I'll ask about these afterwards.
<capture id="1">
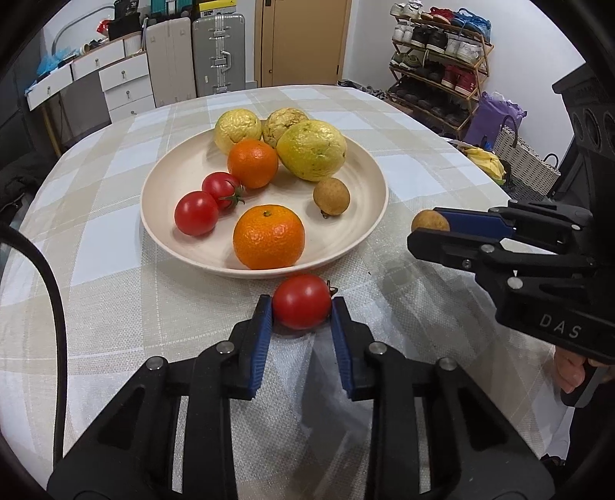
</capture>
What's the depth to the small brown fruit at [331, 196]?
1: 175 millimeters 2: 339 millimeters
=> 1: 175 millimeters
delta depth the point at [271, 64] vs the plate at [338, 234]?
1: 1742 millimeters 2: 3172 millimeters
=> 1: 1742 millimeters
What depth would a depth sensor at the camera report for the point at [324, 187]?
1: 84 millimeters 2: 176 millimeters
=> 2: 176 millimeters
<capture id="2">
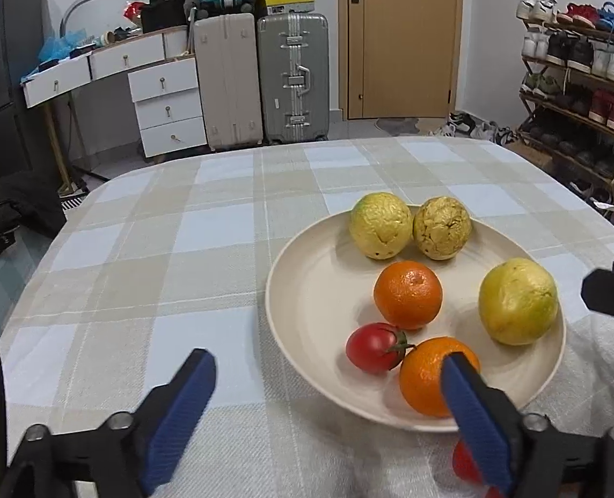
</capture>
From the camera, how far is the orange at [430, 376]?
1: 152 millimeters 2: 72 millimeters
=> 1: 152 millimeters
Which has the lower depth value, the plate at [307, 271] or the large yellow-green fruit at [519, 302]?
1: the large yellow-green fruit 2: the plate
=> 1: the large yellow-green fruit
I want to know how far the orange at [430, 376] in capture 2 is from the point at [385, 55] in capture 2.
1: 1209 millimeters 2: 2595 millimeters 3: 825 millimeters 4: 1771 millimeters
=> 2: 2595 millimeters
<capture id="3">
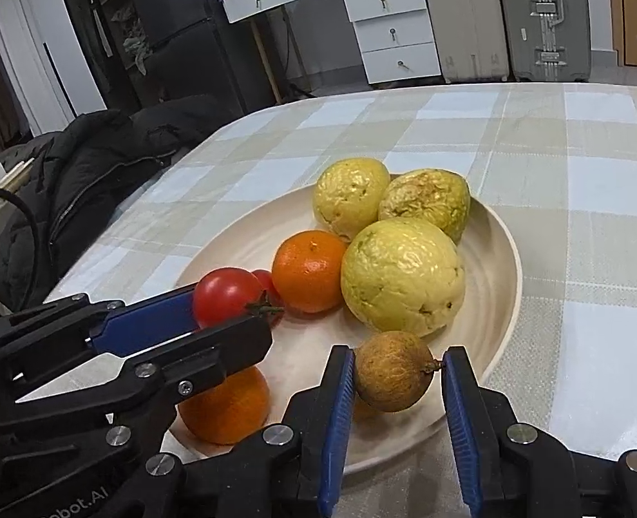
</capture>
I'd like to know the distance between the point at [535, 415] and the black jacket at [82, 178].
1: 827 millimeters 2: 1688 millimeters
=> 1: 827 millimeters
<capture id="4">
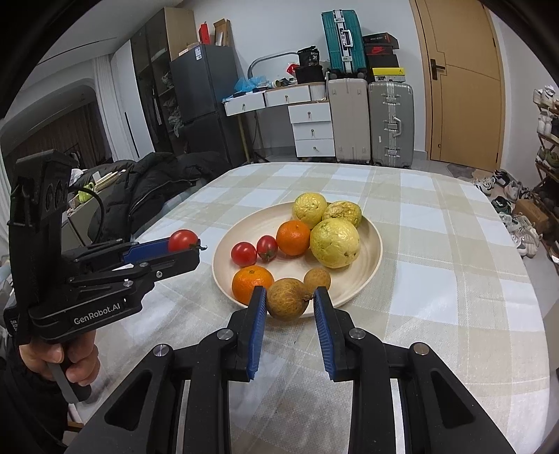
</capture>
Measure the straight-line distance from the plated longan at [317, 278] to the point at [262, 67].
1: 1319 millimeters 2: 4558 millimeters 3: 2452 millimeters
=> 3: 2452 millimeters
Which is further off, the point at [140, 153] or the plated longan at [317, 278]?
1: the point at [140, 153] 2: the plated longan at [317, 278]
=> 1: the point at [140, 153]
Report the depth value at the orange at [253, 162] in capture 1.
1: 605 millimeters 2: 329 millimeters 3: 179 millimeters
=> 3: 179 millimeters
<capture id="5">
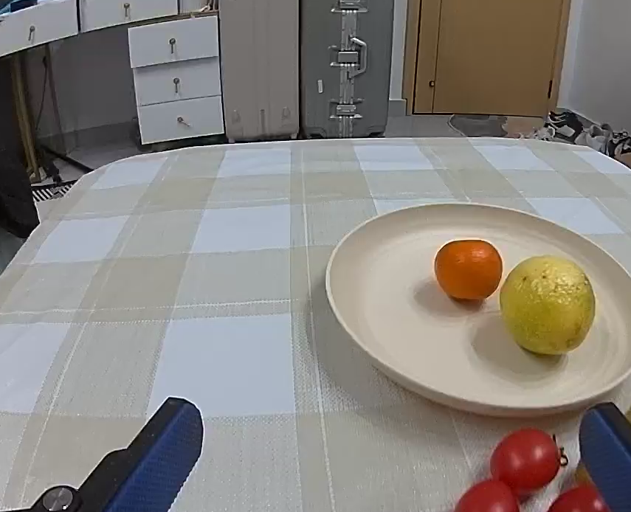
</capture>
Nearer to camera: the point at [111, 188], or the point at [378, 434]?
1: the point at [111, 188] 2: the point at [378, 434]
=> 2: the point at [378, 434]
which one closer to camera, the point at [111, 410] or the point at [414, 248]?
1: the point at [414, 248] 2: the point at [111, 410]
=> 2: the point at [111, 410]
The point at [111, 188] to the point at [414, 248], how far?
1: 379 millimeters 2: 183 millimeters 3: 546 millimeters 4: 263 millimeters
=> 1: 379 millimeters
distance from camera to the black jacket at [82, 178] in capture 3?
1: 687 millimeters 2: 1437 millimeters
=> 1: 687 millimeters
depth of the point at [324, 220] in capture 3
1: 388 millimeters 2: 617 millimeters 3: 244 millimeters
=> 3: 244 millimeters
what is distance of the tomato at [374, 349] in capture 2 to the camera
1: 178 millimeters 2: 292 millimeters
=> 1: 178 millimeters
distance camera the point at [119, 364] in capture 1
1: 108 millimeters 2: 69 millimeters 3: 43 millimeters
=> 1: 108 millimeters
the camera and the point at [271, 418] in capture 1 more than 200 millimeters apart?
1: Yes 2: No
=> 2: No
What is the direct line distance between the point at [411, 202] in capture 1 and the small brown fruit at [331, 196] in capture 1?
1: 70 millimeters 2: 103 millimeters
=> 2: 103 millimeters
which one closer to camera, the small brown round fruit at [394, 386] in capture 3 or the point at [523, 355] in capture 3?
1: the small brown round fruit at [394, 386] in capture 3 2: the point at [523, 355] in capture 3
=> 1: the small brown round fruit at [394, 386] in capture 3
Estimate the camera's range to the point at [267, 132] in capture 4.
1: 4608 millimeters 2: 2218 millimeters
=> 2: 2218 millimeters
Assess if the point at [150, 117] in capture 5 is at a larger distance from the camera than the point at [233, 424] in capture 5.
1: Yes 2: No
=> 1: Yes
